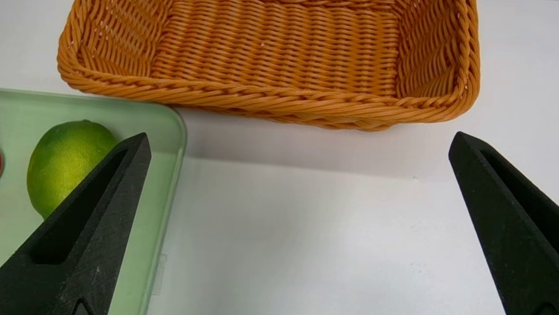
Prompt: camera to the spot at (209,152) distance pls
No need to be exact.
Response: 13 in

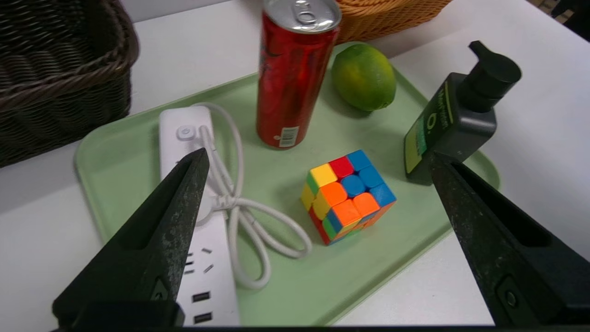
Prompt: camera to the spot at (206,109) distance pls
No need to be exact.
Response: 12 in

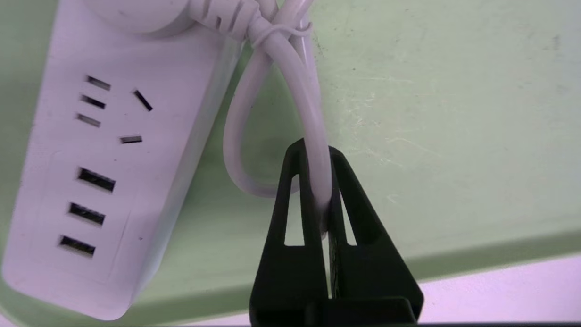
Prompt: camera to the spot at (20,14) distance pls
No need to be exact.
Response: 4 in

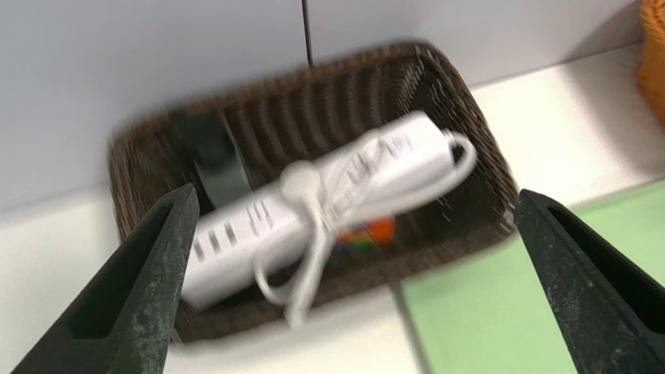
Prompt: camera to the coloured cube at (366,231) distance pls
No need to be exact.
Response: 16 in

